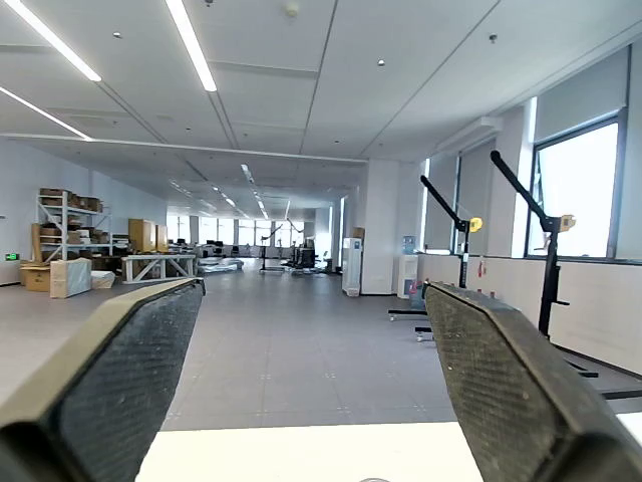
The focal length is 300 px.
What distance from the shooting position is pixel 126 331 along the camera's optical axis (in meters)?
0.064

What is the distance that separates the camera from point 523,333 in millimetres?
61

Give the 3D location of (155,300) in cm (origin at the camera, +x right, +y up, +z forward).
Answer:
(-4.0, -0.9, 7.4)

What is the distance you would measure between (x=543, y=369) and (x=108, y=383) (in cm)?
8.2

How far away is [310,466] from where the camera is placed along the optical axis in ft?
0.976

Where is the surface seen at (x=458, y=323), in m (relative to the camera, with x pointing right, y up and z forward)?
(0.035, -0.015, 0.076)

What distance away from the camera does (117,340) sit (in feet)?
0.203

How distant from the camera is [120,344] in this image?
0.063 meters

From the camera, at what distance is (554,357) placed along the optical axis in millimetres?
56

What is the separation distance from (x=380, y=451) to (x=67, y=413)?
1.131ft

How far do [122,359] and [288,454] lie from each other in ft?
0.992

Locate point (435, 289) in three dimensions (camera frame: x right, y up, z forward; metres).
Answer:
(0.034, -0.008, 0.091)

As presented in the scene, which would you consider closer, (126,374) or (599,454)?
(599,454)

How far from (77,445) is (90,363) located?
0.047 feet

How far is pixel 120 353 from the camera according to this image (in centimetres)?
6.3

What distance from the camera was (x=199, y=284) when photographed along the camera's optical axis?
10.4cm

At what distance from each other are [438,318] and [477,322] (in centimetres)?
2.0

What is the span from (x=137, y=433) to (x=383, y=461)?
1.032 ft

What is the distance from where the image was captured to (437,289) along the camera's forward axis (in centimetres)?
9.0
